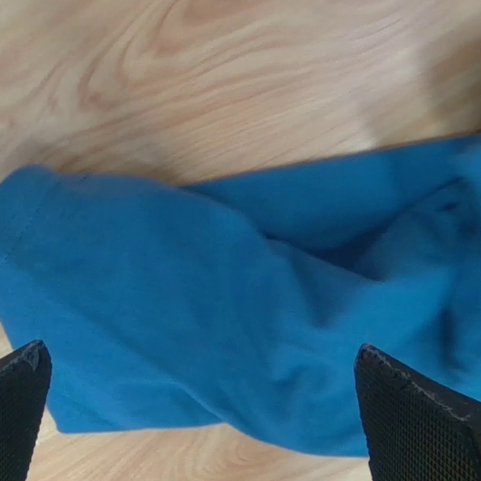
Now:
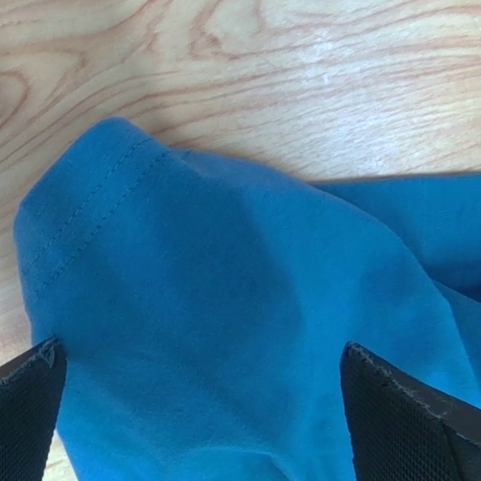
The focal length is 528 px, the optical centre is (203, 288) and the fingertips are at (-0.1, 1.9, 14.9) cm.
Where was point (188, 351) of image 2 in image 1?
[92, 308]
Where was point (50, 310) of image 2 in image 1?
[1, 297]
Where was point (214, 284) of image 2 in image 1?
[101, 262]
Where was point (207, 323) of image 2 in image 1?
[101, 288]
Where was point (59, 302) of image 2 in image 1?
[5, 290]
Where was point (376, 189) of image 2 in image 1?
[237, 183]
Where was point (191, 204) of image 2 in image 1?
[77, 211]
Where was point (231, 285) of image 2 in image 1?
[113, 262]
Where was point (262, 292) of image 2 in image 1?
[146, 266]
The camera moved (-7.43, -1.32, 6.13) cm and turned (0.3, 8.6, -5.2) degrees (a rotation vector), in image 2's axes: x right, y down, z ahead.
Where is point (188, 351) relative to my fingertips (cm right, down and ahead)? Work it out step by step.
Match in image 1: (92, 308)
Lens distortion: small
Without the rotation = (92, 308) rotated by (-0.3, -8.6, 5.2) degrees = (4, 297)
Shift in x = 4 - 188 = -184 px
Pixels from centre = 4 - 203 = -199 px
Depth = (focal length * move right - pixels from centre * move ahead) / shift = (528 * (-7.43) - (-199) * 6.13) / (-184) = (-3923.04 - (-1219.87)) / (-184) = -2703.17 / (-184) = 14.7 cm
Right of the camera = (x - centre x) * depth / focal length = (188 - 203) * 14.7 / 528 = -0.4 cm
Down from the camera = (y - centre y) * depth / focal length = (351 - 288) * 14.7 / 528 = 1.8 cm
Offset = (right, down, depth) - fingertips = (-0.4, 1.8, 14.7) - (-0.1, 1.9, 14.9) = (-0.3, -0.1, -0.2) cm
Would closing now pinch that exact spot? yes
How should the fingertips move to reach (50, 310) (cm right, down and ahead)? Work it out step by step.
Match in image 1: (1, 297)
Lens distortion: small
Without the rotation = (1, 297) rotated by (-0.3, -8.6, 5.2) degrees = (-96, 277)
Shift in x = -96 - 50 = -146 px
Pixels from centre = -96 - 203 = -299 px
Depth = (focal length * move right - pixels from centre * move ahead) / shift = (528 * (-7.43) - (-299) * 6.13) / (-146) = (-3923.04 - (-1832.87)) / (-146) = -2090.17 / (-146) = 14.3 cm
Right of the camera = (x - centre x) * depth / focal length = (50 - 203) * 14.3 / 528 = -4.1 cm
Down from the camera = (y - centre y) * depth / focal length = (310 - 288) * 14.3 / 528 = 0.6 cm
Offset = (right, down, depth) - fingertips = (-4.1, 0.6, 14.3) - (-0.1, 1.9, 14.9) = (-4.0, -1.3, -0.6) cm
Would closing now pinch that exact spot? maybe
